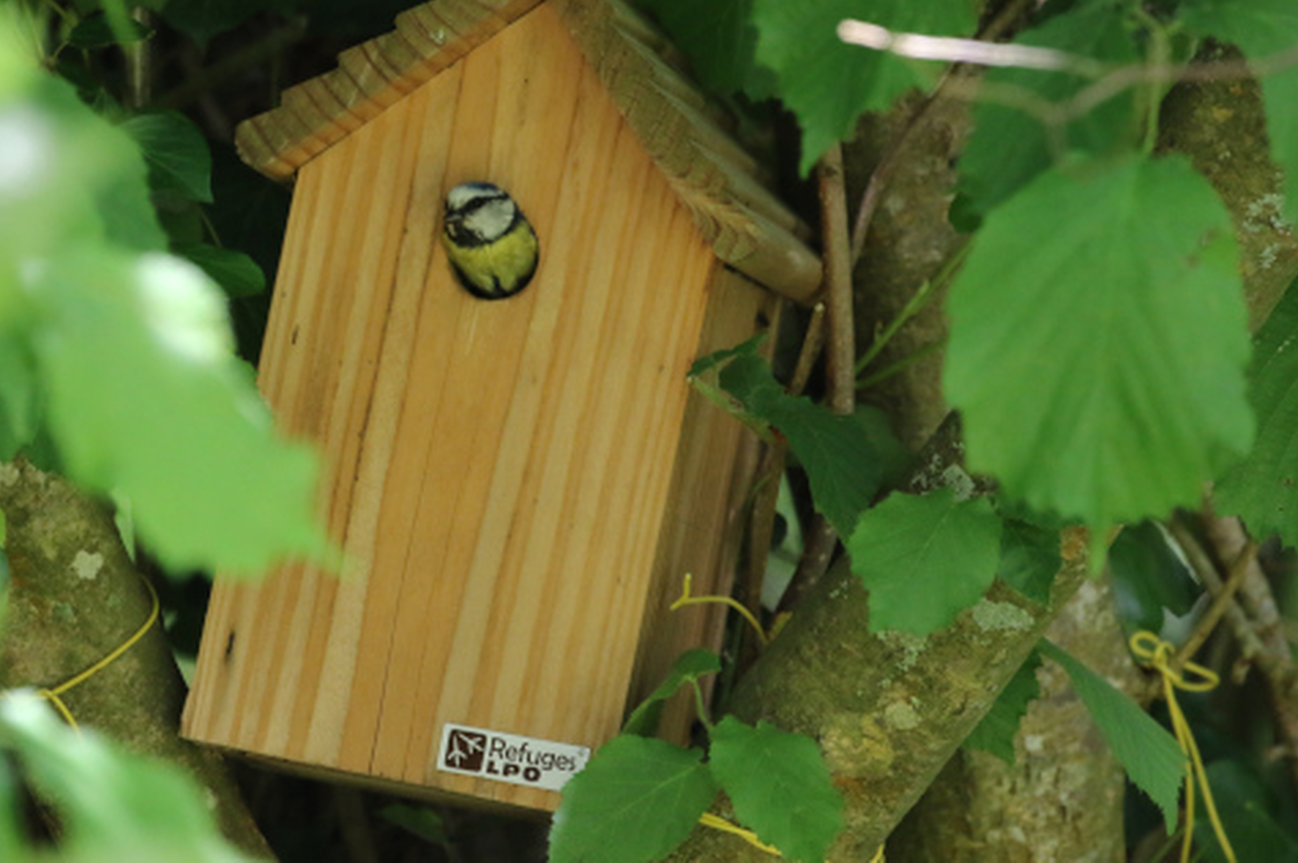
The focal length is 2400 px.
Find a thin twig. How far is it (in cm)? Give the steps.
Pixel: (837, 353)
Endpoints: (788, 610), (843, 151)
Size in the image = √((843 - 788)² + (610 - 151)²) = 462 px
True size ≈ 16.1 cm
Distance from the camera = focal length × true size / size in the image = 2400 × 16.1 / 462 = 83.6 cm
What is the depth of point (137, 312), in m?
0.446
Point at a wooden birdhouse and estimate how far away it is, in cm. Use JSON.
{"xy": [504, 397], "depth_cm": 77.2}
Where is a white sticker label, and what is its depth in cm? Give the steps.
Pixel: (509, 757)
Endpoints: (441, 746), (580, 768)
Size in the image = √((580 - 441)² + (768 - 746)²) = 141 px
True size ≈ 4.5 cm
Distance from the camera = focal length × true size / size in the image = 2400 × 4.5 / 141 = 76.6 cm
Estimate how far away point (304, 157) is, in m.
0.797
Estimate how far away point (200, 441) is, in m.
0.451
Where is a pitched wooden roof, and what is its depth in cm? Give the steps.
Pixel: (613, 66)
Endpoints: (340, 55), (804, 230)
Size in the image = √((804 - 340)² + (230 - 55)²) = 496 px
True size ≈ 16.0 cm
Distance from the camera = focal length × true size / size in the image = 2400 × 16.0 / 496 = 77.4 cm
